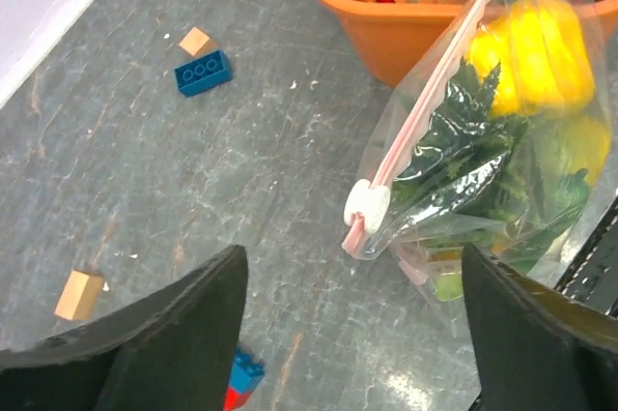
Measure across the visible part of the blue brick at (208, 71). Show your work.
Physical size: about 6.6 cm
Edge pixels: (178, 85), (228, 63)
Size in pixels = sqrt((228 - 178)^2 + (85 - 63)^2) = 55 px
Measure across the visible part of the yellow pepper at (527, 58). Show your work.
Physical size: about 5.3 cm
Edge pixels: (513, 3), (540, 109)
Size in pixels = sqrt((540 - 513)^2 + (109 - 3)^2) = 109 px
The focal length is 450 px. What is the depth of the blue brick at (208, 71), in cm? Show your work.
Distance = focal length * physical size / size in pixels = 450 * 6.6 / 55 = 54.0 cm
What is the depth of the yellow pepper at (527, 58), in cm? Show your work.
Distance = focal length * physical size / size in pixels = 450 * 5.3 / 109 = 21.9 cm
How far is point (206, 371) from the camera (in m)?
0.106
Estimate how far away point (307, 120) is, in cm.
50.4
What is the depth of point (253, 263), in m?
0.475
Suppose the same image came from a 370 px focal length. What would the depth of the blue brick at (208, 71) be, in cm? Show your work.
Distance = focal length * physical size / size in pixels = 370 * 6.6 / 55 = 44.4 cm
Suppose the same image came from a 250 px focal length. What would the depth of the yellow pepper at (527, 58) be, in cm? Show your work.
Distance = focal length * physical size / size in pixels = 250 * 5.3 / 109 = 12.2 cm
